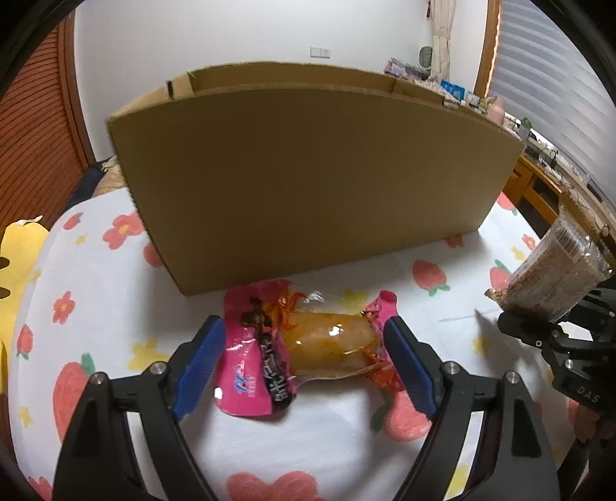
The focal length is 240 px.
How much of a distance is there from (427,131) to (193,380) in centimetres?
15.7

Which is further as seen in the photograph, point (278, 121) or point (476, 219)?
point (476, 219)

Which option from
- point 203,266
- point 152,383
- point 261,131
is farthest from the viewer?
point 203,266

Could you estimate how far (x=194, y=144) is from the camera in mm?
75

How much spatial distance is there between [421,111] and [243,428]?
7.24 inches

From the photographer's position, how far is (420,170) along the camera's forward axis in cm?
12.1

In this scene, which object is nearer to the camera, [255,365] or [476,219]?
[255,365]

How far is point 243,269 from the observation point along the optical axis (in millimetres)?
143

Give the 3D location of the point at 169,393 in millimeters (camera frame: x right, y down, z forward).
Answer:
(-46, 47, 60)

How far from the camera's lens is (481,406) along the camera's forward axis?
54 mm

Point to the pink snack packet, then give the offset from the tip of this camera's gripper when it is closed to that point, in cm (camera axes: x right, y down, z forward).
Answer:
(308,347), offset (0.1, 0.6, -3.0)

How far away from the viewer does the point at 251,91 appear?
6.6cm

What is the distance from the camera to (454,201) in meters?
0.16

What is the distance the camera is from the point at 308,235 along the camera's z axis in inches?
5.38

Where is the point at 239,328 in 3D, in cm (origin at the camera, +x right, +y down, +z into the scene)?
(-3.8, 4.2, 12.6)

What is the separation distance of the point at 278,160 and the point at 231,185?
0.075 ft

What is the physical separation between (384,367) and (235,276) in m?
0.10

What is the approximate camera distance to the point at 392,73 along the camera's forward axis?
58.23 inches
